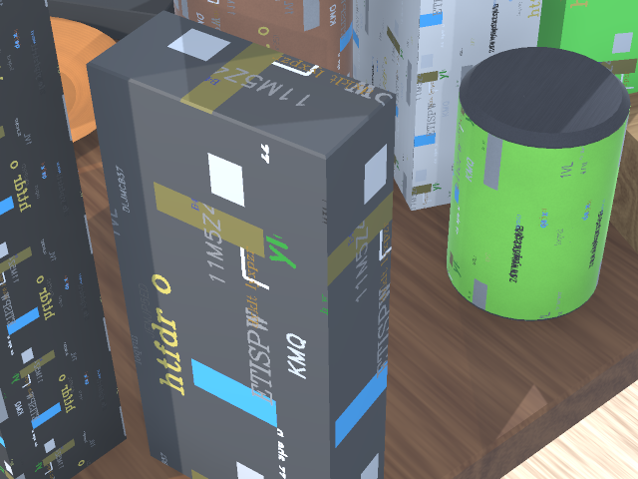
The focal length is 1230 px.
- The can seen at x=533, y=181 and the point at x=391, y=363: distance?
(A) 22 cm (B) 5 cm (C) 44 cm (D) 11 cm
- D
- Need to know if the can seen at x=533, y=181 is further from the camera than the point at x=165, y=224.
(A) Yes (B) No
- A
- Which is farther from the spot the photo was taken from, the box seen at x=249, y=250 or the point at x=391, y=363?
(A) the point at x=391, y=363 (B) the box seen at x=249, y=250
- A
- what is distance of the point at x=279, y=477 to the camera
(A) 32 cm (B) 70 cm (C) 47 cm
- C
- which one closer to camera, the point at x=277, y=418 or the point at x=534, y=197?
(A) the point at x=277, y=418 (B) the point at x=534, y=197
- A
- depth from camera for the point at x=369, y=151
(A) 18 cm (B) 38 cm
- B
